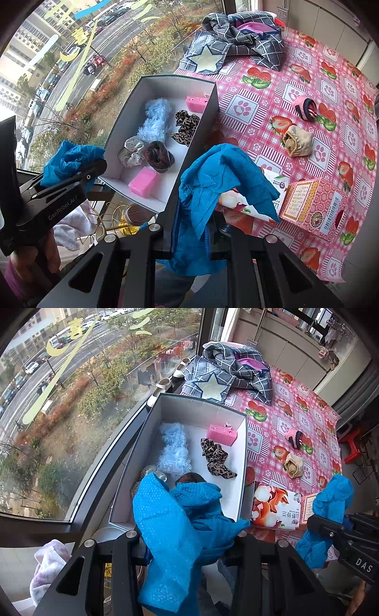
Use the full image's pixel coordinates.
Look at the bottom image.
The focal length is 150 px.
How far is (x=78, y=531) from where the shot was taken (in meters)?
0.571

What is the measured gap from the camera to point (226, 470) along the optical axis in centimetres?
27.3

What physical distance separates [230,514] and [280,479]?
218 mm

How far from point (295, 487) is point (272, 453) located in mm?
130

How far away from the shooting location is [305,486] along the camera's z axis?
353 millimetres

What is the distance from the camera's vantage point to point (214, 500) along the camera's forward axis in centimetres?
8.5

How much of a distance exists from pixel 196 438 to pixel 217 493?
11.55 inches

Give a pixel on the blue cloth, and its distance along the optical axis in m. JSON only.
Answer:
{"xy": [175, 521], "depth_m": 0.061}

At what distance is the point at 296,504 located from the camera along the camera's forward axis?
0.876 ft

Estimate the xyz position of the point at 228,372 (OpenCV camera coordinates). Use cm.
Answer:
(15.2, -34.4, 41.9)

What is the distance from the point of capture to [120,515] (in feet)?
0.772

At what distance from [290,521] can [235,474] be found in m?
0.176

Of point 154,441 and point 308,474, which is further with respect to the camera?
point 308,474

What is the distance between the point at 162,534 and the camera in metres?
0.059

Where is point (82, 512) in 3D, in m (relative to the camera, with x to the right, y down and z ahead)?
(-0.547, 0.227, 0.606)

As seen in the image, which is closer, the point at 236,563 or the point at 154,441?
the point at 236,563

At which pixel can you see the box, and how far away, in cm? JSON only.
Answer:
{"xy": [241, 459], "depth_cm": 27.5}

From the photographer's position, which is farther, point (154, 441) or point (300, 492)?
point (300, 492)

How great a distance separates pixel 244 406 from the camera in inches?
16.59
